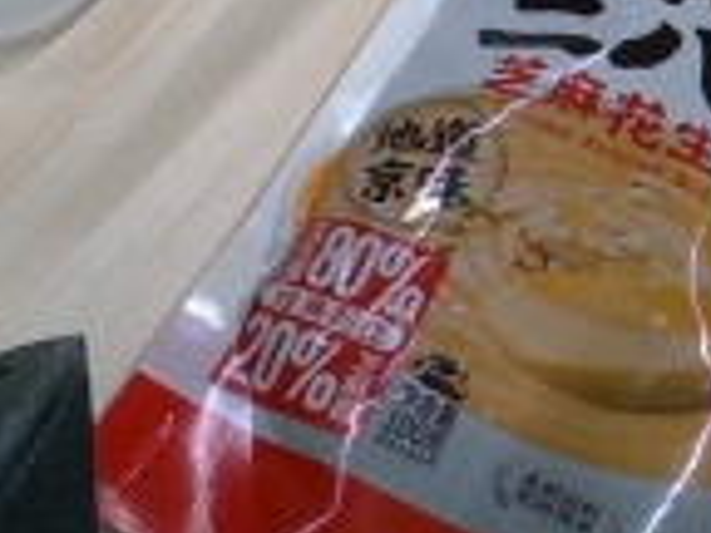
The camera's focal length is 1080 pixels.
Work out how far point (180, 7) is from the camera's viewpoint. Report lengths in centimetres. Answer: 18.7 cm
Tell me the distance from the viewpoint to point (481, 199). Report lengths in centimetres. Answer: 15.5 cm
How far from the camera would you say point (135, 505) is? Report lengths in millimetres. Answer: 136 mm
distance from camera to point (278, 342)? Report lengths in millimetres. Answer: 146 mm
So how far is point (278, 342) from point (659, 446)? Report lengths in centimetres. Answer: 5.2 cm
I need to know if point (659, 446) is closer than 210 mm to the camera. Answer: yes
